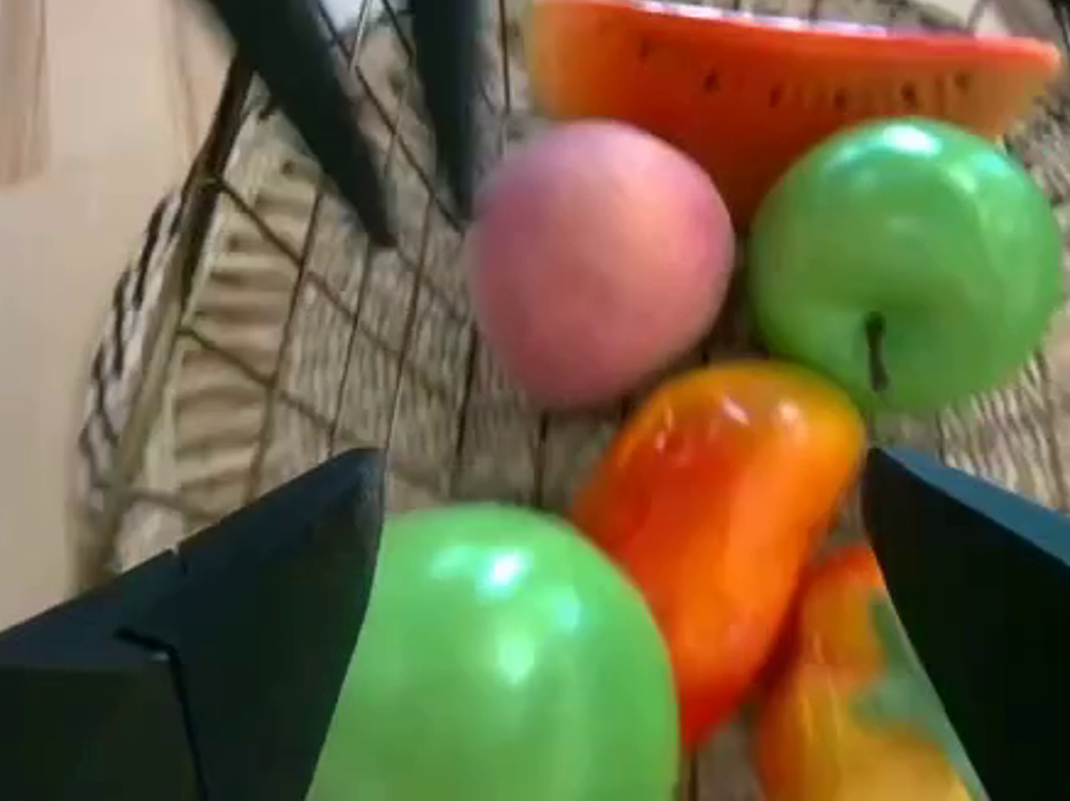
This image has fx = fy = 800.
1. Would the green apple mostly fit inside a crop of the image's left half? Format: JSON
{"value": "no"}
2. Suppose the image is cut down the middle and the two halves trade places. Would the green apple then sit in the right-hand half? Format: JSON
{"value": "no"}
